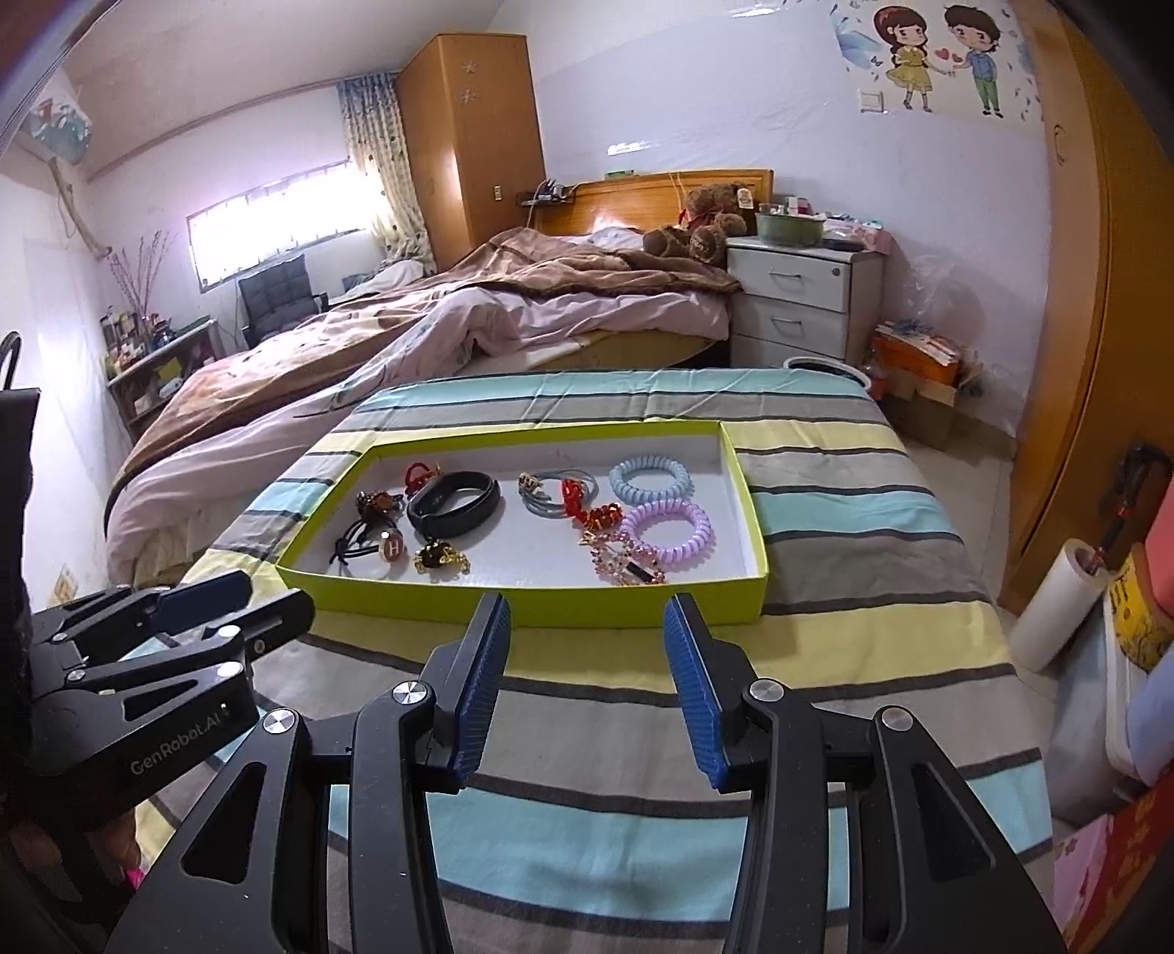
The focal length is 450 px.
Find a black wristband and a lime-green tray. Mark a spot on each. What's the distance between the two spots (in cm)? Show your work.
Black wristband: pixel (446, 525), depth ≈ 27.5 cm
Lime-green tray: pixel (532, 558), depth ≈ 26.1 cm
Offset in the image plane ≈ 5.9 cm
Depth offset = 27.5 - 26.1 = 1.4 cm
Straight-line distance = sqrt(offset in the image plane^2 + depth offset^2) = sqrt(5.9^2 + 1.4^2) = 6.1 cm
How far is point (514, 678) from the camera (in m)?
0.199
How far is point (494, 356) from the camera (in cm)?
94.4
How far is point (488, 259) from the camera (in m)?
2.028
